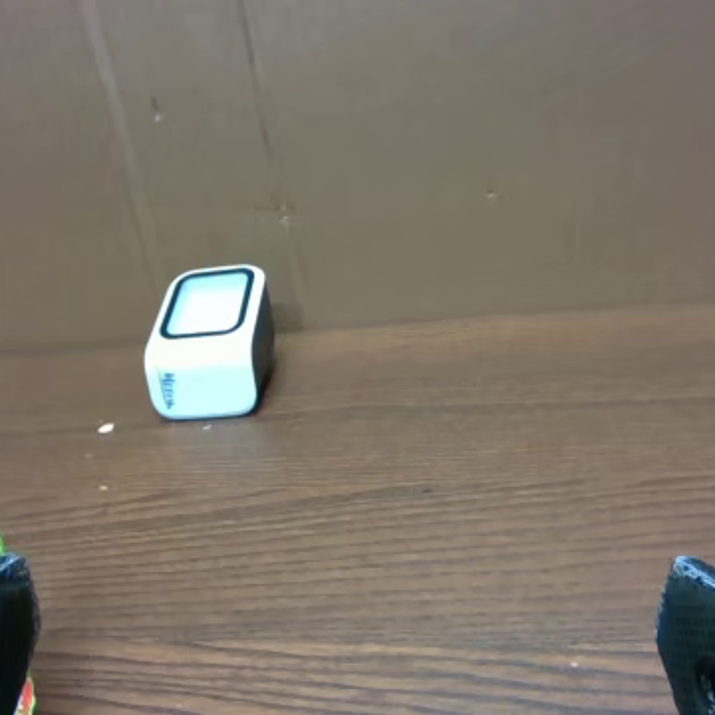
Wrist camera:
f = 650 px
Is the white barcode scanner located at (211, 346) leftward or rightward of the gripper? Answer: Left.
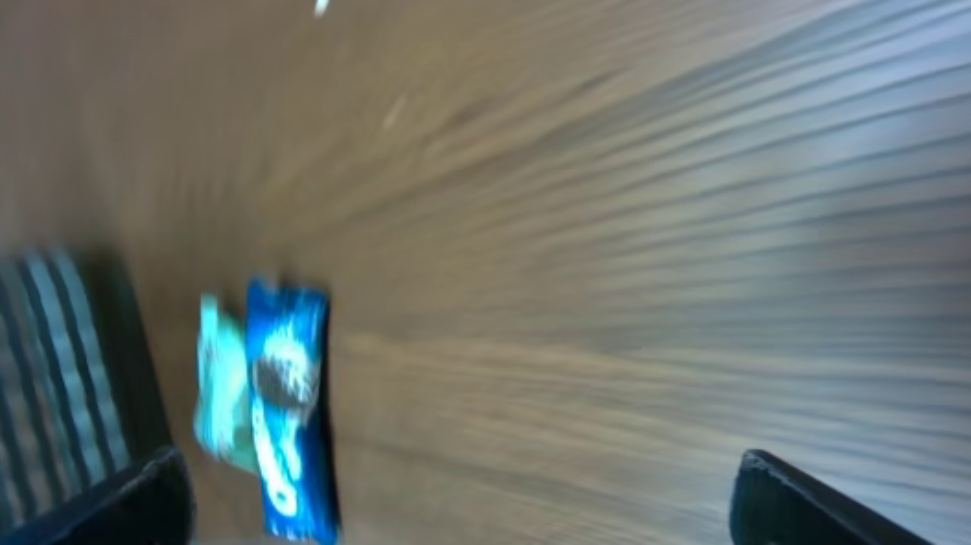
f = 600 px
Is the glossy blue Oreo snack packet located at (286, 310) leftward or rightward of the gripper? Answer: Left.
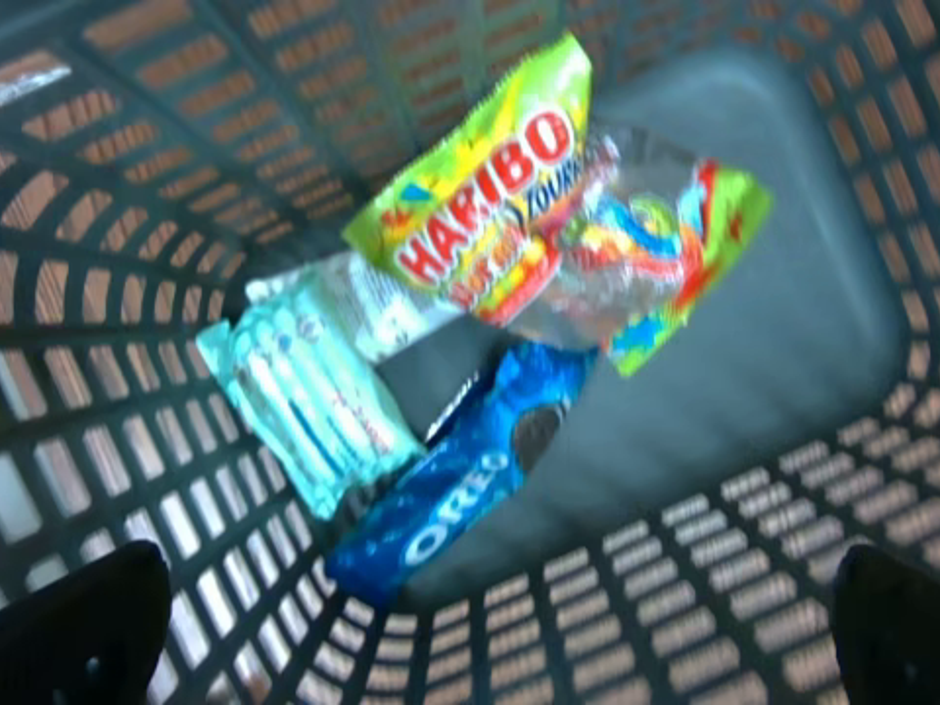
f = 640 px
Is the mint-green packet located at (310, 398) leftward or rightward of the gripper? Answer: Left.
